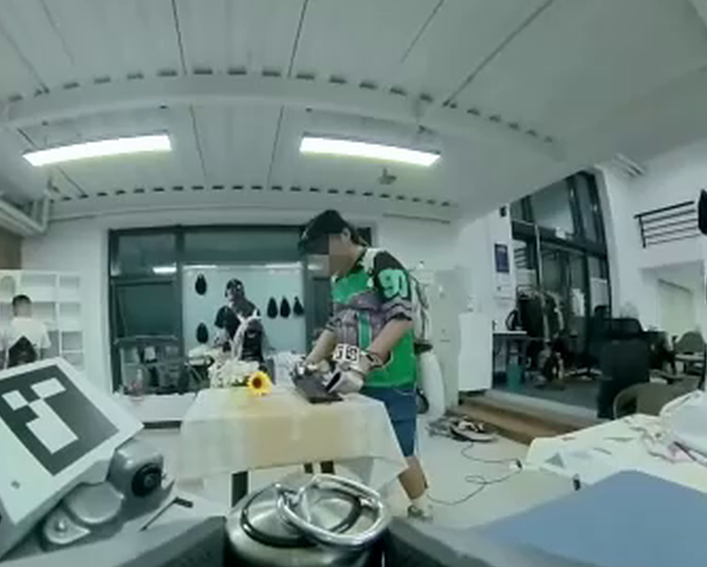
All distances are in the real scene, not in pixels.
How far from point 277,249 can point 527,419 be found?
3.414 metres

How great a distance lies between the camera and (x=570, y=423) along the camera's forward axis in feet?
7.378

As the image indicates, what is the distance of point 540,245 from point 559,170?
82.79 inches

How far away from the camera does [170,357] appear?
3444 millimetres

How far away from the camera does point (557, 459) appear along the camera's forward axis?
0.795 meters

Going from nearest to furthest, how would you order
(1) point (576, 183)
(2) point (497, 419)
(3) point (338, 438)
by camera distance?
1. (3) point (338, 438)
2. (2) point (497, 419)
3. (1) point (576, 183)

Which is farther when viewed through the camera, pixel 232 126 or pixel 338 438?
pixel 232 126

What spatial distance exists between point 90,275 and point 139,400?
1.615m

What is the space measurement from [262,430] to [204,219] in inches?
136.37

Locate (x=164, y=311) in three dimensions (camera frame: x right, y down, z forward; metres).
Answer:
(-2.304, 0.258, 3.521)

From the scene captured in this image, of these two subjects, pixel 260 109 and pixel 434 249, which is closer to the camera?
pixel 260 109

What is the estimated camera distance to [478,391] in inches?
155.14

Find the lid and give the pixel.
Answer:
[308,551]

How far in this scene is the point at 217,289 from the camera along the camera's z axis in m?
3.772

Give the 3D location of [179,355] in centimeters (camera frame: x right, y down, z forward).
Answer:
(-212.8, 81.9, 348.3)

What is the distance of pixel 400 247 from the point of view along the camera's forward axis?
430.6 centimetres

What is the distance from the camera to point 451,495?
1.699 meters

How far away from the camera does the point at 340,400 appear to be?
1083 mm
